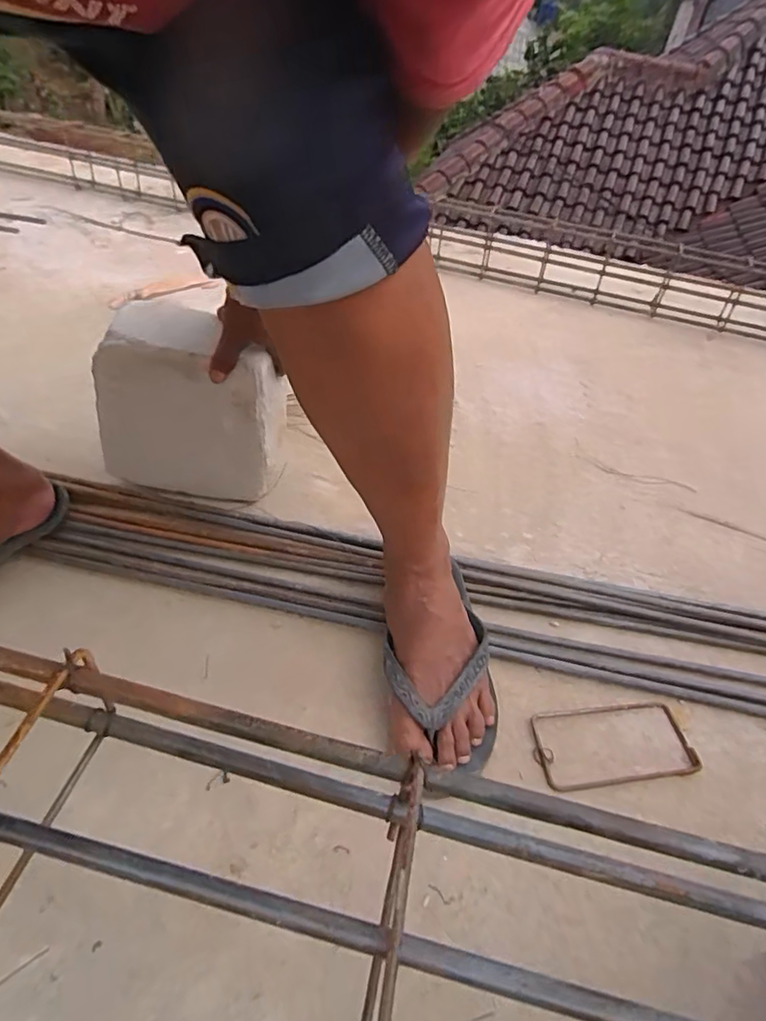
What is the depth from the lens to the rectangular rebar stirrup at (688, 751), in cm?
53.7
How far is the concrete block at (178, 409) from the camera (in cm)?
68.8
